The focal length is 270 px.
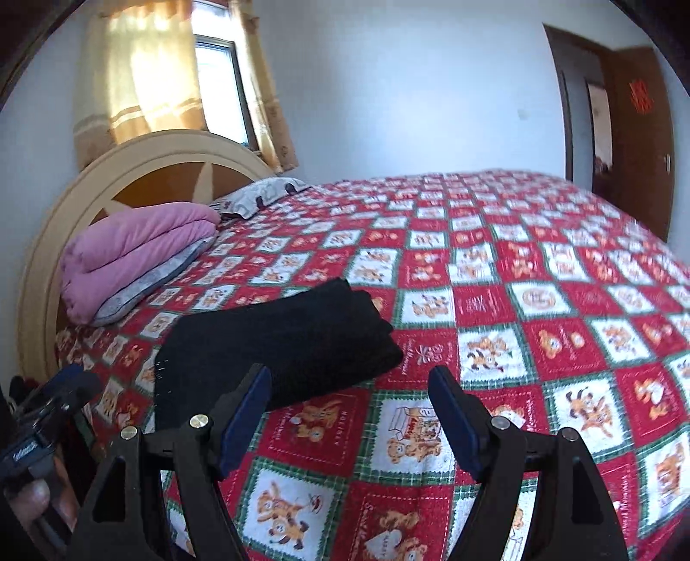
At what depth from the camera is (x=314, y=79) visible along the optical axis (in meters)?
1.75

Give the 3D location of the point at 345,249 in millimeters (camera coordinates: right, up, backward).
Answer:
(-4, 101, -561)

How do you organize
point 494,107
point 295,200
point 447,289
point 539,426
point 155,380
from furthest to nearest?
point 494,107, point 295,200, point 447,289, point 155,380, point 539,426

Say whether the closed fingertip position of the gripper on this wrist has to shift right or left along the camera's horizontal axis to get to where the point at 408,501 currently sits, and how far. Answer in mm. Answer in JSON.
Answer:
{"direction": "right", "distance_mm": 46}

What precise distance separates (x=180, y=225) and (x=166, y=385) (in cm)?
61.3

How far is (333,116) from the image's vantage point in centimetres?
194.0

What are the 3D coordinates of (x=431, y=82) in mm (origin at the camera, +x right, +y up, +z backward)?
(694, 1764, -1563)

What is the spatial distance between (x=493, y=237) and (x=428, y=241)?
0.482 ft

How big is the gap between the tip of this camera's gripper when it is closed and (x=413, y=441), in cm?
12.5

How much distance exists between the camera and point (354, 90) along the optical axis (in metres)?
1.76

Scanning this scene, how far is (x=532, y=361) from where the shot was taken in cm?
22.8

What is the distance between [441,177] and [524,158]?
1326mm

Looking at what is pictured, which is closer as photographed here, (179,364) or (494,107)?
(179,364)

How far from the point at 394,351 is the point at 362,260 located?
10.48 inches

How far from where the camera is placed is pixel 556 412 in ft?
0.56

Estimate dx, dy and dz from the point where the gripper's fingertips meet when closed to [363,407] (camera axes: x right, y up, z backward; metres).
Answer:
(0.015, -0.069, -0.110)

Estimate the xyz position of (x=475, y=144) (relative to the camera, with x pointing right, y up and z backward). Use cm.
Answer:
(108.3, 128.3, -177.7)

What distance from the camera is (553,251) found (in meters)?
0.40

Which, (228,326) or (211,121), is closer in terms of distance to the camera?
(228,326)

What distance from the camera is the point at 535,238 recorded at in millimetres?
448

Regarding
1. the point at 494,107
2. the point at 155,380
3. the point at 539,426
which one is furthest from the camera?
the point at 494,107

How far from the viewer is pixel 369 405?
24.0 cm

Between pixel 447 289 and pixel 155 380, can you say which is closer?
pixel 155 380

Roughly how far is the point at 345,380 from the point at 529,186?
3.710 ft

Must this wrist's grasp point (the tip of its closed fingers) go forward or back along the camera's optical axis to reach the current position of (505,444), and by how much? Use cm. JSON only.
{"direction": "back", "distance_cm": 7.0}

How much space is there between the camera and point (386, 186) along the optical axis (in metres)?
1.10

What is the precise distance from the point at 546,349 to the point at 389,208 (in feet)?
2.11
